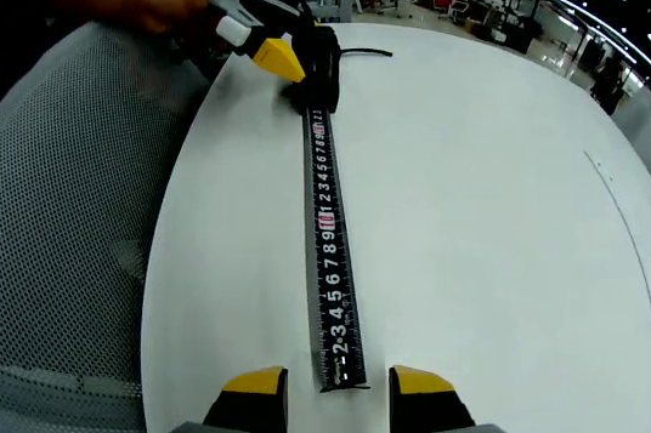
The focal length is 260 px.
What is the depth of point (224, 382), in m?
0.128
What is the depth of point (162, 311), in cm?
14.4
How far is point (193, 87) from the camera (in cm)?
25.6
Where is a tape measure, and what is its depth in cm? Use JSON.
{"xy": [334, 325], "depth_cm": 13.3}
